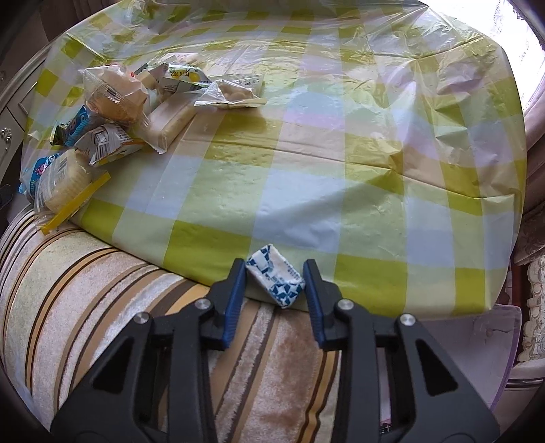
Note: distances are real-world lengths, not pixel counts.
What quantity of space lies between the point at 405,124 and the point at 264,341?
0.231m

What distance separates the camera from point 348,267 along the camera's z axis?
12.7cm

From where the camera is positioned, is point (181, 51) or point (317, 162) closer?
point (317, 162)

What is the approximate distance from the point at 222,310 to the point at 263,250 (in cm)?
4.7

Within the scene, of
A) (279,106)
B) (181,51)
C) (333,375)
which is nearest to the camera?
(333,375)

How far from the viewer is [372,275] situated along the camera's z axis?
12.4 centimetres

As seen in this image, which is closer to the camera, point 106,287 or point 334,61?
point 106,287

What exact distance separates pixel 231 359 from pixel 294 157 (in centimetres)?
14.2

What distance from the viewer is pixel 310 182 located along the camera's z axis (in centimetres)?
15.0

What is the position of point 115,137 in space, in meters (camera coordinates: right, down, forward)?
(-0.143, -0.067, 0.138)

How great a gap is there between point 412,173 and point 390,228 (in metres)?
0.063

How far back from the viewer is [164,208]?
0.142 meters

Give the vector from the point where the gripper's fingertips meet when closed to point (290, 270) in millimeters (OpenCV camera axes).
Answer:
(7, -4, -15)

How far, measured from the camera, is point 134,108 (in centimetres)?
13.8

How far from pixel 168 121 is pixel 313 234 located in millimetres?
152

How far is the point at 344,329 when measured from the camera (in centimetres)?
7.0

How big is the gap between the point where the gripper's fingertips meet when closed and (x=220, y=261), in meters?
0.036

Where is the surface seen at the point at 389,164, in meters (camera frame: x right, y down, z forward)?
(0.097, -0.041, 0.156)

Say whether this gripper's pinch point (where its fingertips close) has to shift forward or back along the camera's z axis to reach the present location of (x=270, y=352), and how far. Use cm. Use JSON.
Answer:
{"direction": "back", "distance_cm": 4.2}

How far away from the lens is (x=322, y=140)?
16.8cm

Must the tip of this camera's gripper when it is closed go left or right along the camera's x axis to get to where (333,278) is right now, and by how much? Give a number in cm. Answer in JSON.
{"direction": "right", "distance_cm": 3.5}

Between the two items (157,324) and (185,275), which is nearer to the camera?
(157,324)

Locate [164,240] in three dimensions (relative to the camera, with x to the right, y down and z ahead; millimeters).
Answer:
(-78, 19, 131)

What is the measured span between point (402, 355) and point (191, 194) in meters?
0.157

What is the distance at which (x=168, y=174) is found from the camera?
0.154m

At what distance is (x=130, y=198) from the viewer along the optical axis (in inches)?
5.70

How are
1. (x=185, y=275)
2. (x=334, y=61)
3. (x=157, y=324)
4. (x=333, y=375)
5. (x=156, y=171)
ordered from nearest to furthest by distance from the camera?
(x=157, y=324) < (x=333, y=375) < (x=185, y=275) < (x=156, y=171) < (x=334, y=61)
